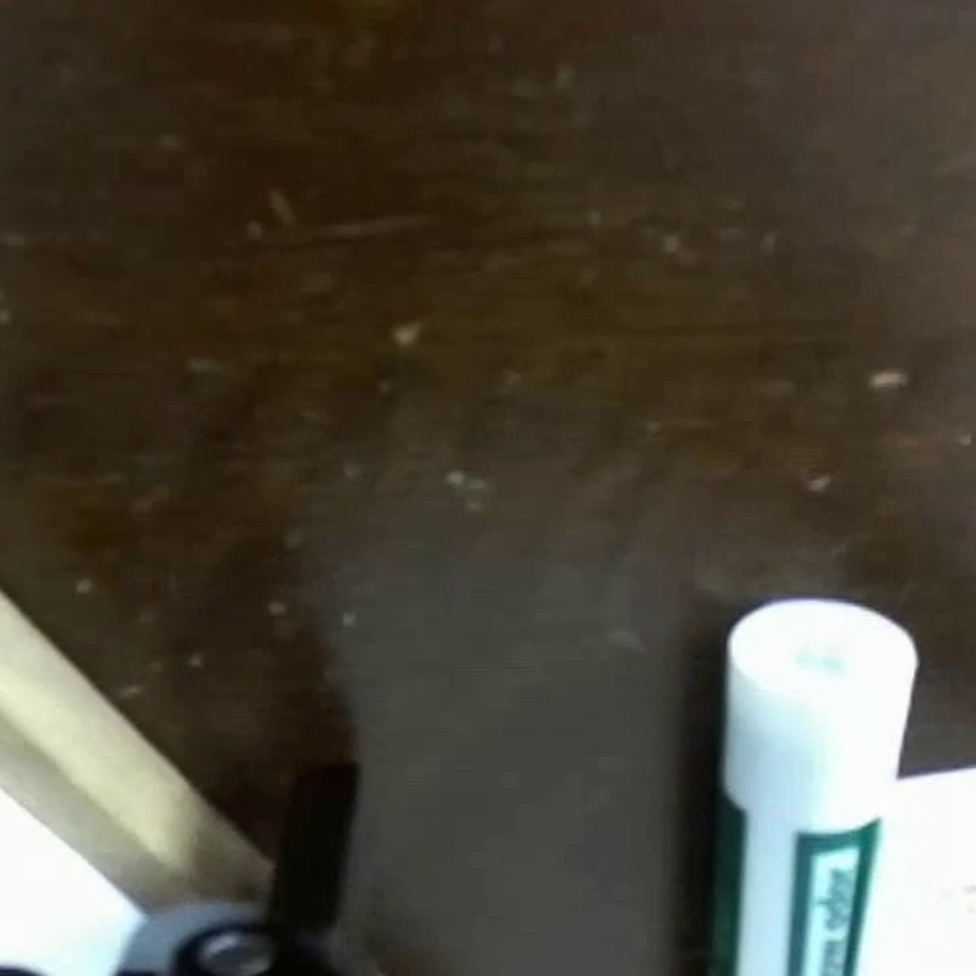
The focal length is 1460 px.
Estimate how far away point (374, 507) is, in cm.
14.7
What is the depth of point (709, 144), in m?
0.134
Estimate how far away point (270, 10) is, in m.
0.122
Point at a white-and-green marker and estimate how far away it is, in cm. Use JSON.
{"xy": [817, 805], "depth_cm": 15.8}
